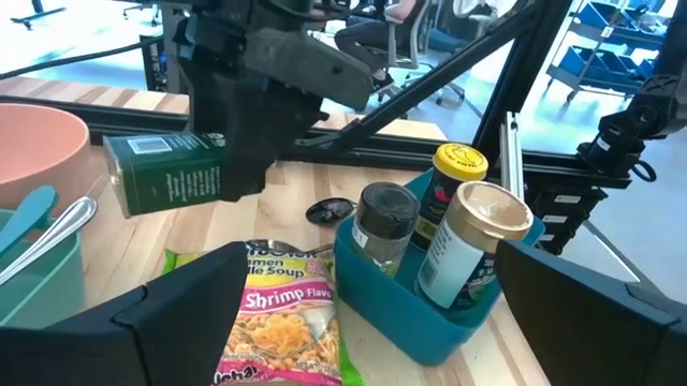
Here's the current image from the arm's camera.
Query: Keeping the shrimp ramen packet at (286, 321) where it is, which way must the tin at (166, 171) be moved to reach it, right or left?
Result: Right.
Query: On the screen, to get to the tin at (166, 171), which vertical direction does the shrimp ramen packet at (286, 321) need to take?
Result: Up.
